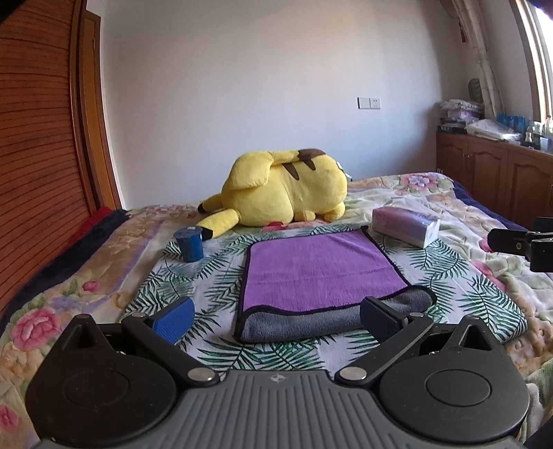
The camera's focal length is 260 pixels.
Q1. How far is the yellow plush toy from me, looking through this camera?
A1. 68.0 cm.

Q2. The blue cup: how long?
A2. 7.6 cm.

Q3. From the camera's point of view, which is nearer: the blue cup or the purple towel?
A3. The purple towel.

